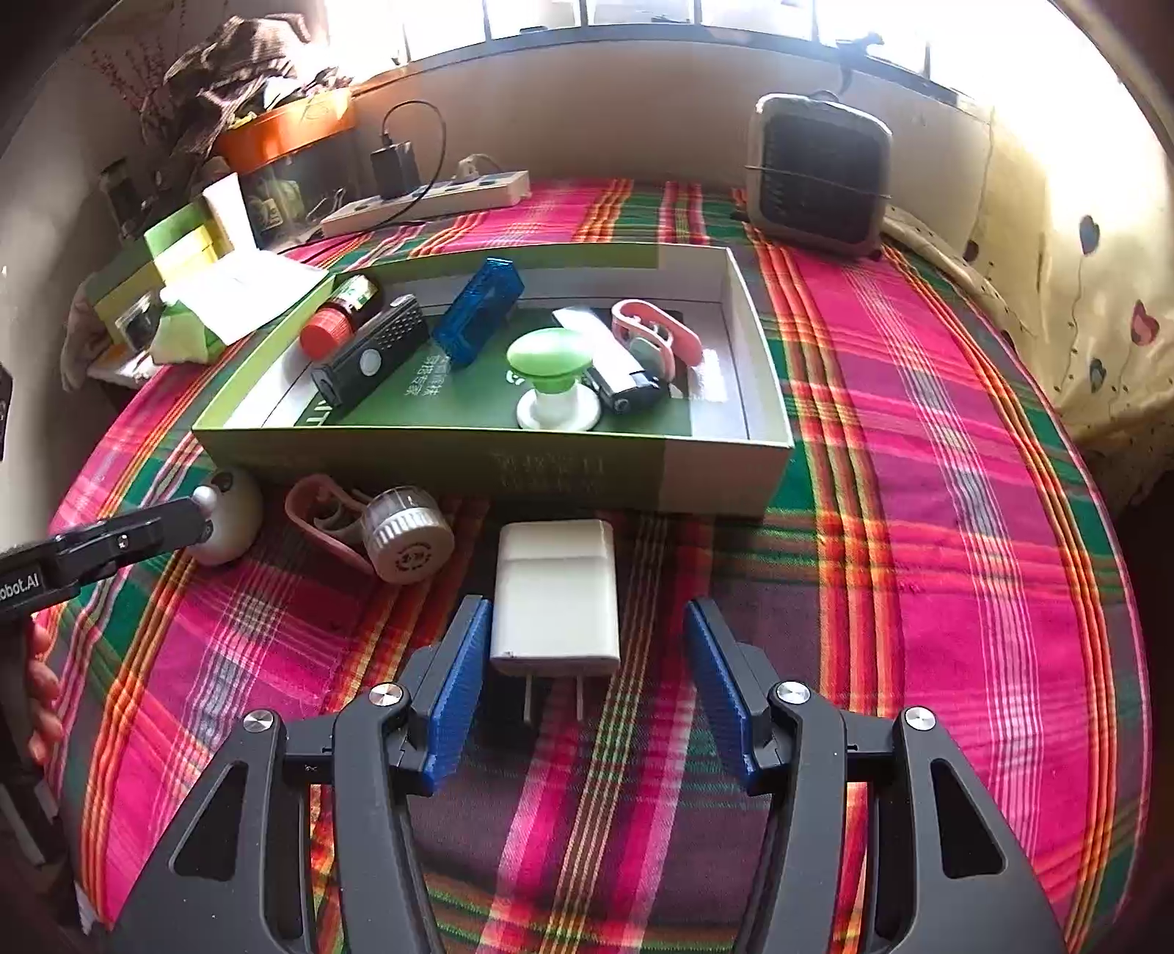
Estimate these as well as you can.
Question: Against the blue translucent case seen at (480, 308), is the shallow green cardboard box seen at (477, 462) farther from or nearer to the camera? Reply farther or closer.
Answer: closer

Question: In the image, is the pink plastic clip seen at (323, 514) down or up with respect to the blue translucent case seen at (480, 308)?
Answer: down

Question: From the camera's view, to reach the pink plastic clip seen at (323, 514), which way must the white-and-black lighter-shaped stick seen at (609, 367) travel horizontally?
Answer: left

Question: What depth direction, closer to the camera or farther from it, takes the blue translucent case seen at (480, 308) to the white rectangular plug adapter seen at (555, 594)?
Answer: closer

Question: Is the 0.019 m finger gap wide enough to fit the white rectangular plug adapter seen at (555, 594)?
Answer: no

